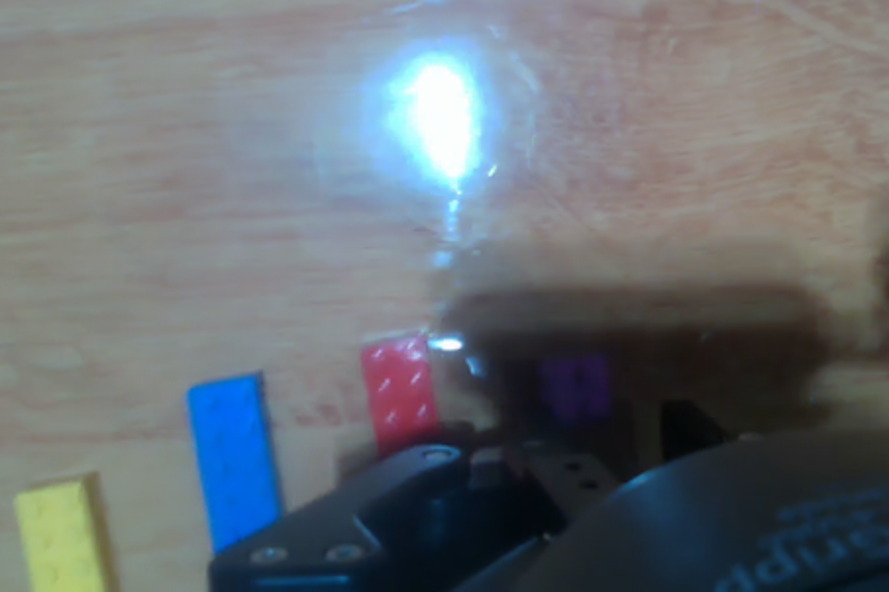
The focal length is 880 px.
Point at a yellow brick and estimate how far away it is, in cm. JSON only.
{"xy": [61, 542], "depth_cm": 21.5}
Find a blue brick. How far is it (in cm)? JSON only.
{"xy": [224, 402], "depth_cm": 21.5}
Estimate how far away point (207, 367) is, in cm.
22.4
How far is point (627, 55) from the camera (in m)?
0.225
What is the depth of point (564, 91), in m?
0.224
